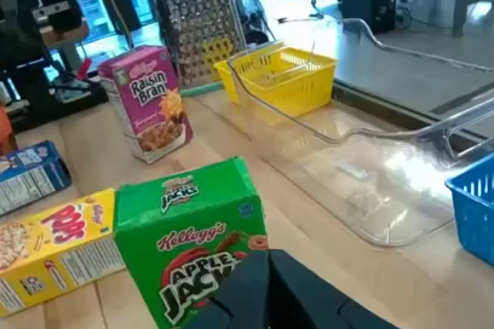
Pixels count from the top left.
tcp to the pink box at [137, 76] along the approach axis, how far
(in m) 0.369 m.
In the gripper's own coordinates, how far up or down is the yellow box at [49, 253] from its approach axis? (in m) Down 0.092 m.
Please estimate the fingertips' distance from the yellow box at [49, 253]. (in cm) 26.4 cm.
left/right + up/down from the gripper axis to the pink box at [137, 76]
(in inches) Left 4.8 in, up 1.4 in.
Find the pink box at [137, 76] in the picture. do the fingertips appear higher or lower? Lower.
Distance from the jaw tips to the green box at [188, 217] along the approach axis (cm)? 8.1 cm.
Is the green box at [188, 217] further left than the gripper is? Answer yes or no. Yes.
